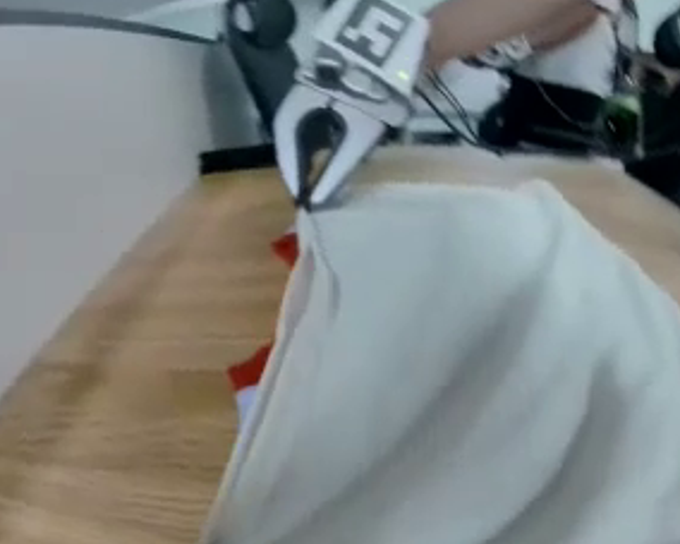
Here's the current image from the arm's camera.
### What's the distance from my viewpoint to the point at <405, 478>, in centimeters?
13.7 cm

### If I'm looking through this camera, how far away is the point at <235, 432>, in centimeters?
15.4 cm

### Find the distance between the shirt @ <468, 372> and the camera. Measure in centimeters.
18.7 cm

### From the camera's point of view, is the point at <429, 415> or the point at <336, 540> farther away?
the point at <429, 415>

